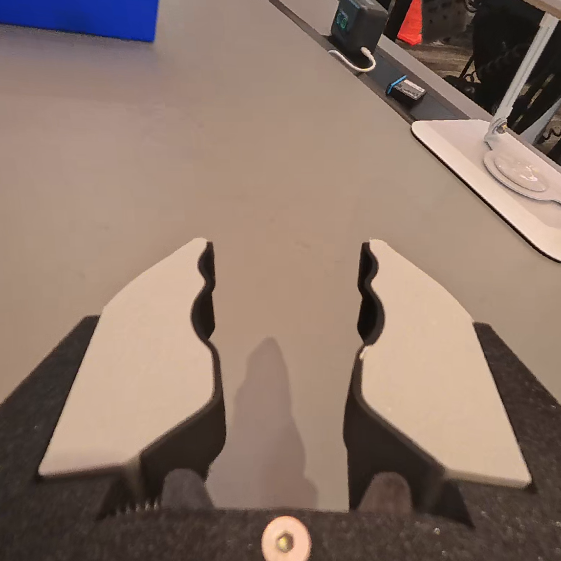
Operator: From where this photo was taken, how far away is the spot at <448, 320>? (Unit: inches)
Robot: Roughly 3.6 inches.
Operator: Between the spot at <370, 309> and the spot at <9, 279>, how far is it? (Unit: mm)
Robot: Roughly 192 millimetres.
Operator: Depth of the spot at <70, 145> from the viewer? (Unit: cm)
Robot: Roughly 28.1 centimetres.
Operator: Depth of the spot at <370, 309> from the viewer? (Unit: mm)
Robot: Roughly 100 millimetres.
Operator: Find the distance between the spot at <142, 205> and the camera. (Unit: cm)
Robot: Roughly 26.1 centimetres.
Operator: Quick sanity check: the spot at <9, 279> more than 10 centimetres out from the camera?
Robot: Yes.
